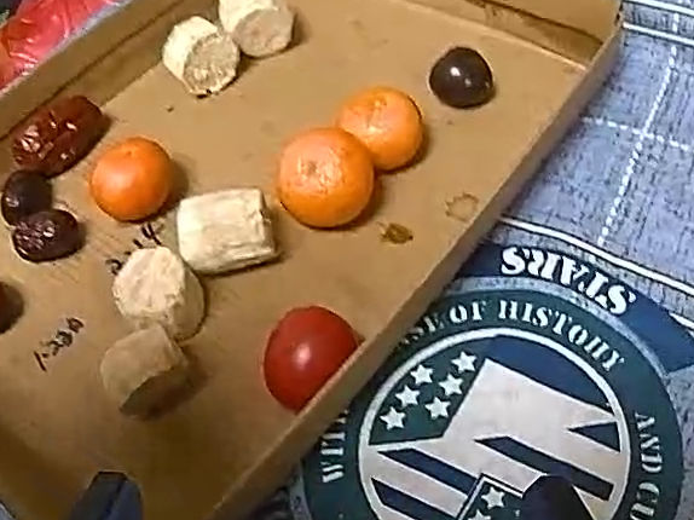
Suppose the date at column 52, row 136 gets carried past the tomato at column 308, row 344 to its far side. Would it go left or right across the image? Right
Would light from a torch held at the tomato at column 308, row 344 have to travel right or left across the picture to reach the date? Left
